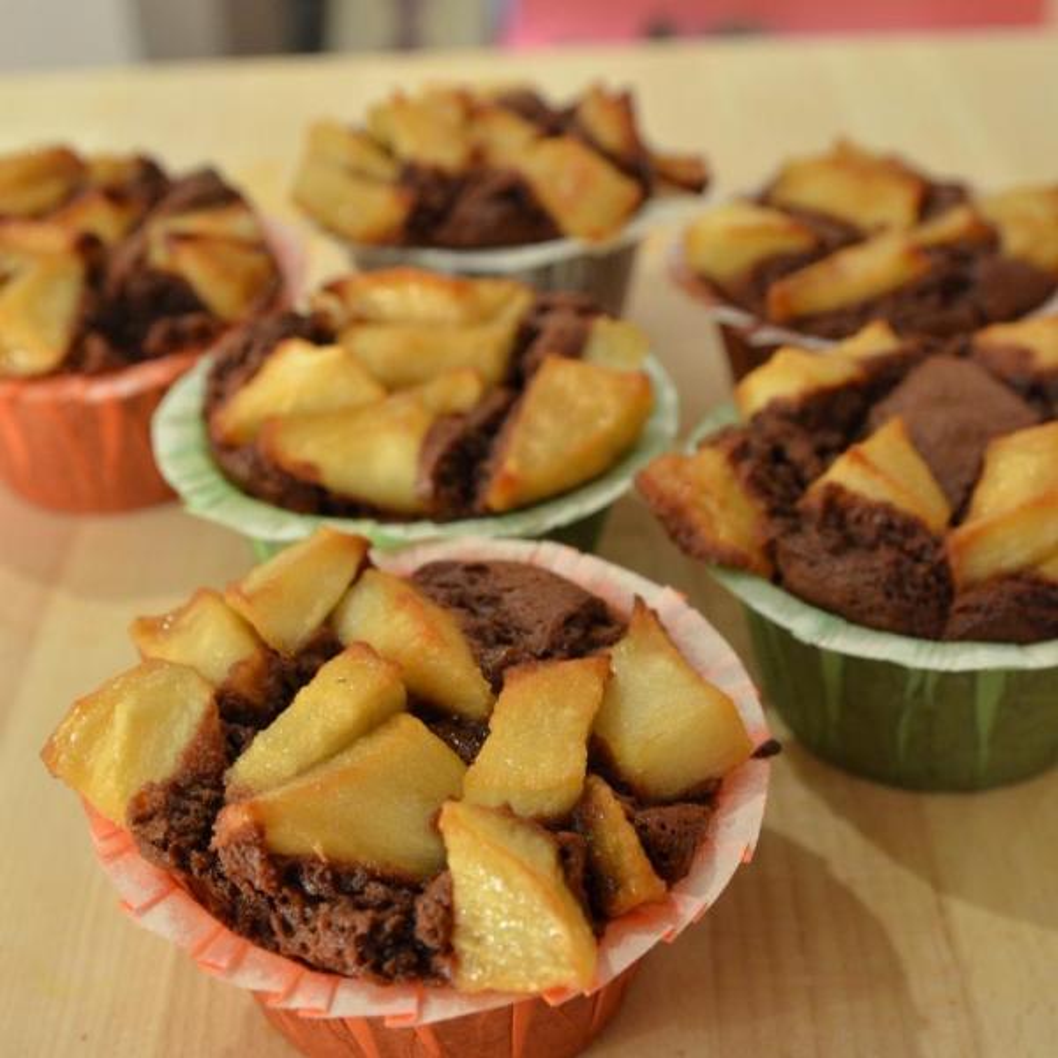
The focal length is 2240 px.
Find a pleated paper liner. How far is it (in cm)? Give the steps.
Pixel: (297, 526)
Endpoints: (166, 480), (667, 448)
Apparent size = √((667 − 166)² + (480 − 448)²) = 502 px
Actual size ≈ 7.0 cm
Distance = focal length × actual size ÷ apparent size = 2240 × 7.0 ÷ 502 = 31.2 cm
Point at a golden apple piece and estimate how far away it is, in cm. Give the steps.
Pixel: (360, 804)
Endpoints: (214, 840), (461, 780)
Apparent size = √((461 − 214)² + (840 − 780)²) = 254 px
Actual size ≈ 2.7 cm
Distance = focal length × actual size ÷ apparent size = 2240 × 2.7 ÷ 254 = 23.8 cm
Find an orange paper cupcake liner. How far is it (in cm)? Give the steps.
Pixel: (447, 1005)
Endpoints: (267, 1005), (759, 709)
Apparent size = √((759 − 267)² + (1005 − 709)²) = 574 px
Actual size ≈ 6.2 cm
Distance = focal length × actual size ÷ apparent size = 2240 × 6.2 ÷ 574 = 24.2 cm
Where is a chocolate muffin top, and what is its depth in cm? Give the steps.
Pixel: (409, 762)
Endpoints: (55, 736), (716, 789)
Apparent size = √((716 − 55)² + (789 − 736)²) = 663 px
Actual size ≈ 7.2 cm
Distance = focal length × actual size ÷ apparent size = 2240 × 7.2 ÷ 663 = 24.3 cm
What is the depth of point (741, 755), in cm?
25.0
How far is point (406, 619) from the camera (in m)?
0.258
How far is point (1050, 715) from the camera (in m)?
0.288
